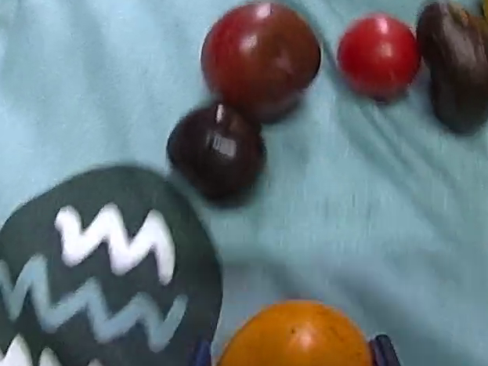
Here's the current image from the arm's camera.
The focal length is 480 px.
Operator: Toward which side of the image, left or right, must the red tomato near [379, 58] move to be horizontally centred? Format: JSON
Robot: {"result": "left"}
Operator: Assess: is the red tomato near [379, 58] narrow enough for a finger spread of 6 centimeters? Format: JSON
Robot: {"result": true}
